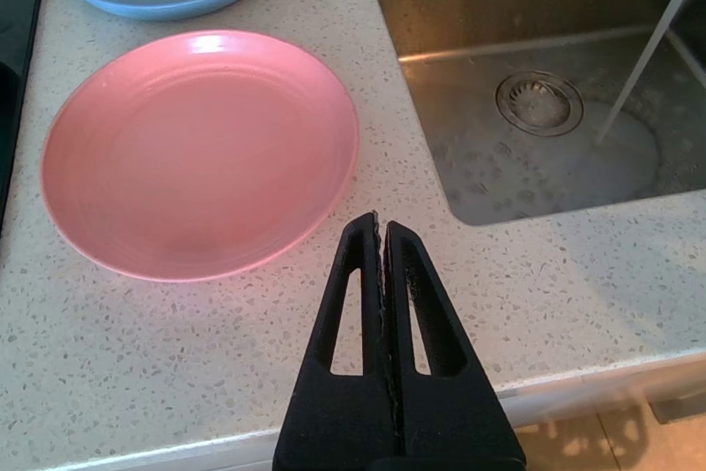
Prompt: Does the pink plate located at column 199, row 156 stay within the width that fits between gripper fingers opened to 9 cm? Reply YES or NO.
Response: NO

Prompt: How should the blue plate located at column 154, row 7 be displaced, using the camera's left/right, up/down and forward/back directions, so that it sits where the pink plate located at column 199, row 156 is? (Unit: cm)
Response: Right by 4.7 cm, then down by 12.7 cm, then back by 3.8 cm

